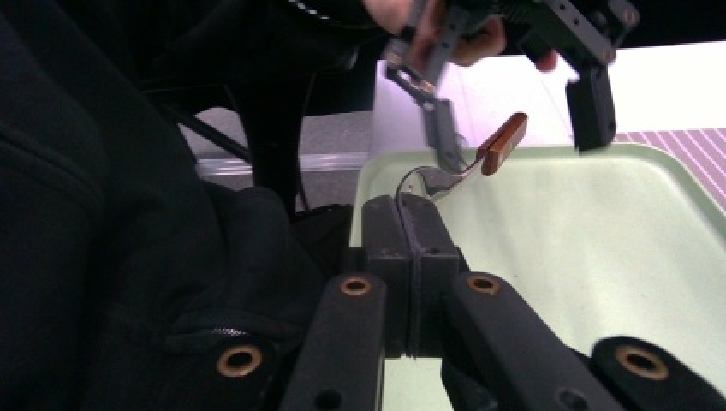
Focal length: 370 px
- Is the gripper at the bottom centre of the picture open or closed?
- The gripper at the bottom centre is closed.
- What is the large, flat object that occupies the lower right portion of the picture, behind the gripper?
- It is a pale green tray with a raised rim.
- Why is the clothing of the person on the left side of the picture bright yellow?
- The clothing is black, not yellow.
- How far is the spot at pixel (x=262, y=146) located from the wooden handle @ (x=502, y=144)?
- Approx. 356 mm
